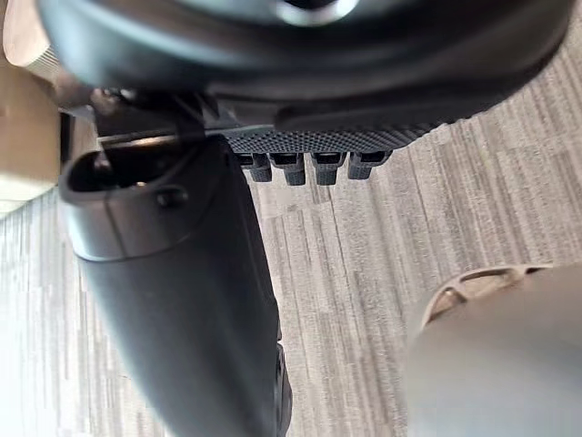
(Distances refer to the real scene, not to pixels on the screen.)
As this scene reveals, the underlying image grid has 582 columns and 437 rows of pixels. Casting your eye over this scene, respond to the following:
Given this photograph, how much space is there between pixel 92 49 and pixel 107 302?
1.49 inches

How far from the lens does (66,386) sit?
1022 millimetres

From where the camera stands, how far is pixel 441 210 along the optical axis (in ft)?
1.881

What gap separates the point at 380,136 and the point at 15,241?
191.4 centimetres

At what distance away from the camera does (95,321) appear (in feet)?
3.256

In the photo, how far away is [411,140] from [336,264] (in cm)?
59.0

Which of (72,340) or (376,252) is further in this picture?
(72,340)

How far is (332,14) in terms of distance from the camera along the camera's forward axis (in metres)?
0.040

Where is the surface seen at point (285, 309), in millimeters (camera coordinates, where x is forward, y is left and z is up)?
(695, 28, -219)

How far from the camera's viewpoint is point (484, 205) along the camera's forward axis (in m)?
0.542

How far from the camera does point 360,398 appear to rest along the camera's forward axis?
596 millimetres

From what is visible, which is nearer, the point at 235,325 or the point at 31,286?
the point at 235,325

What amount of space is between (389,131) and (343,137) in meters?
0.013

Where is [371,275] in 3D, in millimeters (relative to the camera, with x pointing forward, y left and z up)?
(618, -168, -119)

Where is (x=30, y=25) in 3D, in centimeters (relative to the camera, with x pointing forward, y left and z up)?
(89.7, 91.8, 68.0)

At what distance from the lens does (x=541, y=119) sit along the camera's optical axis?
0.520 m

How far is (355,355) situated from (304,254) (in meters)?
0.256

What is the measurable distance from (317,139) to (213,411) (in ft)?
0.235

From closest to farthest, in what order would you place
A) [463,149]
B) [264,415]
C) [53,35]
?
[53,35]
[264,415]
[463,149]

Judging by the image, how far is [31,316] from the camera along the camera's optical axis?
3.908 ft

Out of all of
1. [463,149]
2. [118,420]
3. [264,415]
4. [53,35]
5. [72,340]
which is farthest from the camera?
[72,340]

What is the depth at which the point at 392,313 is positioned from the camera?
0.589m

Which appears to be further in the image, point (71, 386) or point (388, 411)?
point (71, 386)
